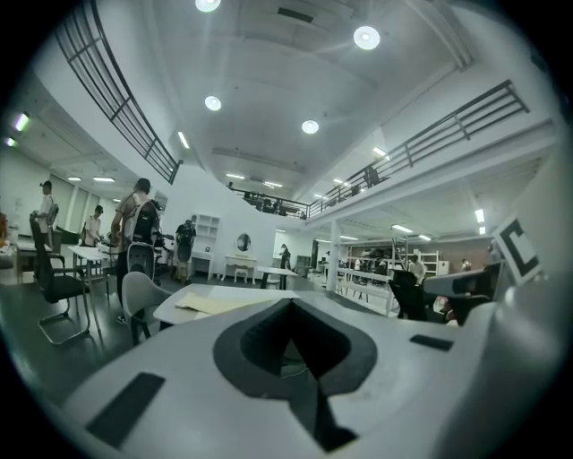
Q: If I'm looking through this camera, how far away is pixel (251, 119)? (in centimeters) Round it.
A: Roughly 454 centimeters
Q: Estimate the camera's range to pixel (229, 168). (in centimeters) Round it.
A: Roughly 779 centimeters
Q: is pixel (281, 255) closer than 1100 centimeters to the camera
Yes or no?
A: Yes
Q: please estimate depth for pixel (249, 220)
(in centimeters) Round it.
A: Roughly 452 centimeters
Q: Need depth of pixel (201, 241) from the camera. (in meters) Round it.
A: Roughly 3.90 meters
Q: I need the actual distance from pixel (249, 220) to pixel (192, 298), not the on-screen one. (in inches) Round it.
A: Roughly 157 inches
